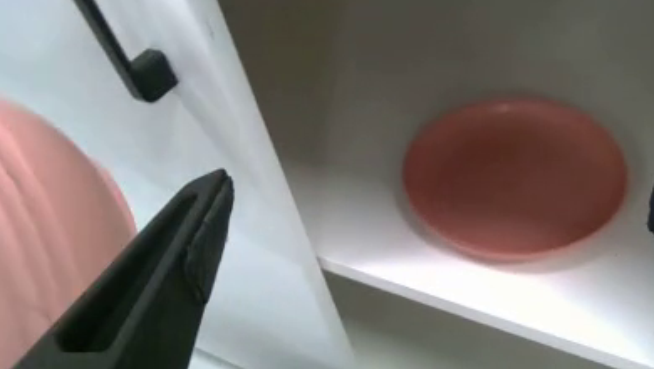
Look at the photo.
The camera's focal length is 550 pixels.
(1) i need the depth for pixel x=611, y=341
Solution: From where the picture was taken, pixel x=611, y=341 is about 12.1in away.
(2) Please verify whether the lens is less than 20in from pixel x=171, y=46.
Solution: yes
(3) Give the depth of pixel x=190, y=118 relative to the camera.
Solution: From the lens, pixel x=190, y=118 is about 12.3in away.
